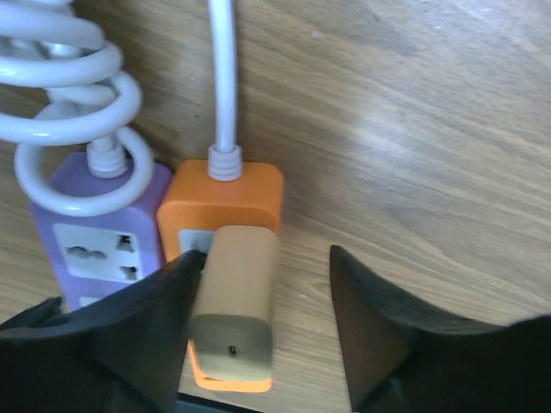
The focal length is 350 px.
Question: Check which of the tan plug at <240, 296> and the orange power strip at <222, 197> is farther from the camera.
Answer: orange power strip

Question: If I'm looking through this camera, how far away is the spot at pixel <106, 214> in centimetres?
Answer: 13.3

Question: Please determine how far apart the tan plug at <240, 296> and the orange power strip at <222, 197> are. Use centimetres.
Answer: 4.2

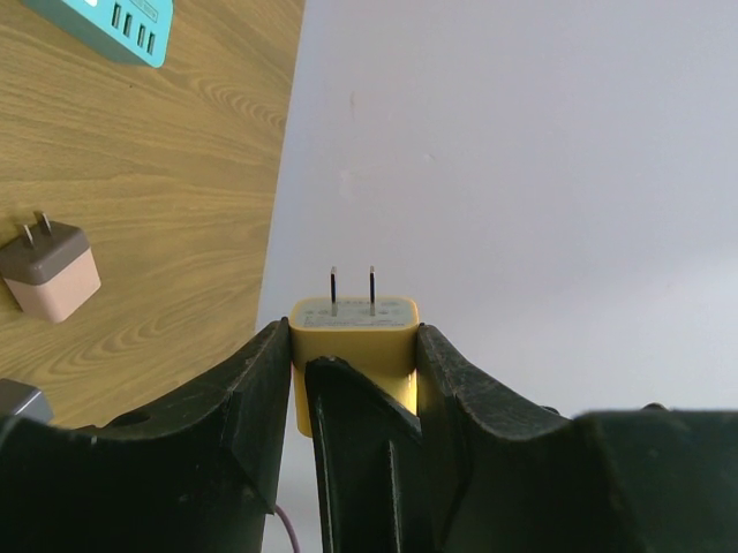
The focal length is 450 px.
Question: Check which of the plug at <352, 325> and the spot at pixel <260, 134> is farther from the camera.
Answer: spot at pixel <260, 134>

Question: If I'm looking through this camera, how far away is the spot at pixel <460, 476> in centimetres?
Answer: 7.7

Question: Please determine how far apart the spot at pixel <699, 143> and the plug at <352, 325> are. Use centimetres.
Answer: 63.5

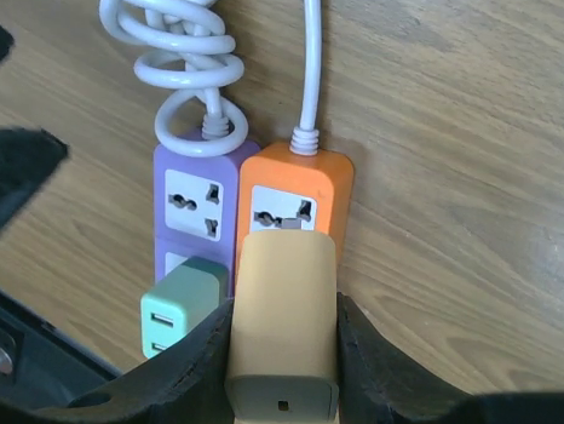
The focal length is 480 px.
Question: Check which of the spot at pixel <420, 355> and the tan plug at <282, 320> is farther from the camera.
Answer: spot at pixel <420, 355>

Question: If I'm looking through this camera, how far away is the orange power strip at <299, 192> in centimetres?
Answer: 22.7

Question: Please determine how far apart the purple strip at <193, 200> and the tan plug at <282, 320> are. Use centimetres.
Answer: 14.9

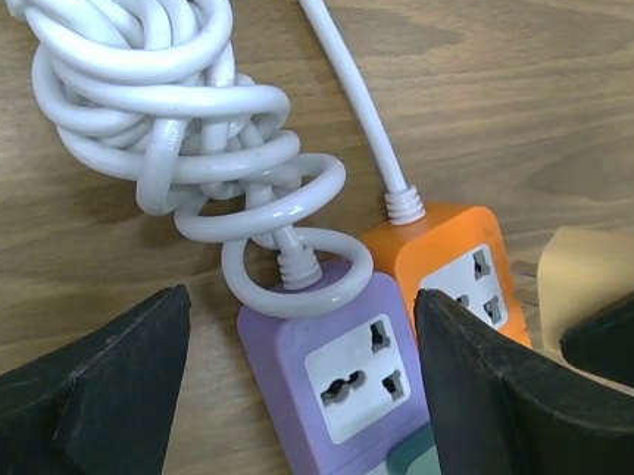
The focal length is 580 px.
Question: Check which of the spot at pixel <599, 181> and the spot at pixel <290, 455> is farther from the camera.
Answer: spot at pixel <599, 181>

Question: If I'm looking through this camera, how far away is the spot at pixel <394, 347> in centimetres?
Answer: 19.4

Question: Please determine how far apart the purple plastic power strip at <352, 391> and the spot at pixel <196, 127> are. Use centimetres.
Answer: 9.7

